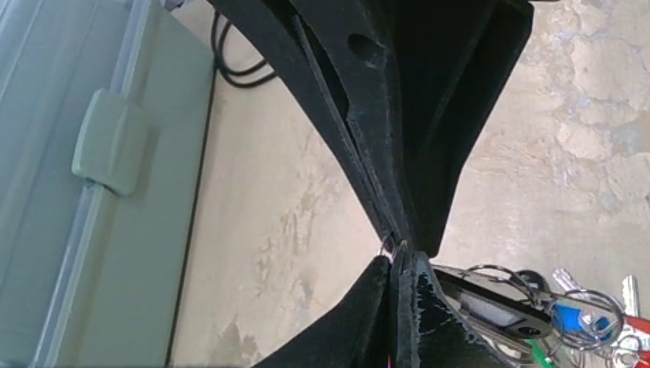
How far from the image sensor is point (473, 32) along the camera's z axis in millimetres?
144

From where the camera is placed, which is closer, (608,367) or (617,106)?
(608,367)

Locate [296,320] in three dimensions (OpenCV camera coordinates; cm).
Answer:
(-2.0, 10.8, 48.1)

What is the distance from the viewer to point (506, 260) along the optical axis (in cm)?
37.6

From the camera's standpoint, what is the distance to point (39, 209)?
1.726 ft

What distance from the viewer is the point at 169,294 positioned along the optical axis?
0.582m

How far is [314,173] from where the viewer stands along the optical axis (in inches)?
21.29

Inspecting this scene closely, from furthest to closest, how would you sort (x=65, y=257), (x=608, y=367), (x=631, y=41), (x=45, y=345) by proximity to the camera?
(x=65, y=257) → (x=45, y=345) → (x=631, y=41) → (x=608, y=367)

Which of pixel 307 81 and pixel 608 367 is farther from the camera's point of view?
pixel 608 367

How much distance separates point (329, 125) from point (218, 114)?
1.831ft

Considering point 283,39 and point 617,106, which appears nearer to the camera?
point 283,39

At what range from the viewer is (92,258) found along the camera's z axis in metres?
0.523

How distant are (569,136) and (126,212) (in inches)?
15.35

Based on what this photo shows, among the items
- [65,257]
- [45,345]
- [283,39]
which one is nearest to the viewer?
[283,39]

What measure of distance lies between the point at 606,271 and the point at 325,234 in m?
0.238

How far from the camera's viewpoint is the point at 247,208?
0.586 m

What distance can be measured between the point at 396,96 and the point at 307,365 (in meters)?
0.068

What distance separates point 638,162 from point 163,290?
1.402ft

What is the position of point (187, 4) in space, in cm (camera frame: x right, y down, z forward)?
(-19.3, -25.8, 88.7)

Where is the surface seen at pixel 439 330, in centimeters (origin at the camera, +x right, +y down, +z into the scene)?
(1.9, 2.4, 9.6)

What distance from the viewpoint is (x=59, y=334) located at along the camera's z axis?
19.09 inches

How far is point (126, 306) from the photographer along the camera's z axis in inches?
21.35
